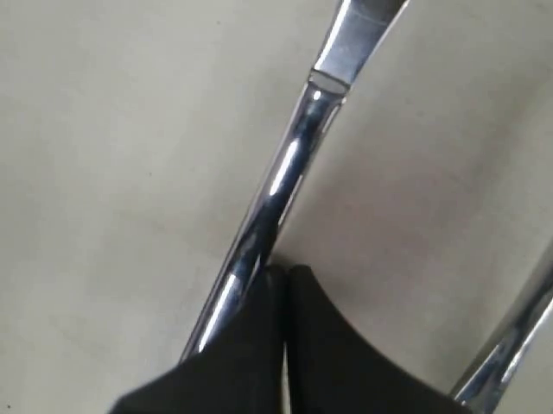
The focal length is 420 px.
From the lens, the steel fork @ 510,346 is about 11.8 centimetres away.
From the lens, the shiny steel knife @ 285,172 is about 11.6 centimetres away.
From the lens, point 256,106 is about 11.7 centimetres away.
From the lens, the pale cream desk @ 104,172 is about 12.8 centimetres away.
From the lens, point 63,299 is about 13.9 centimetres away.
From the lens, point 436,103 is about 11.0 centimetres away.
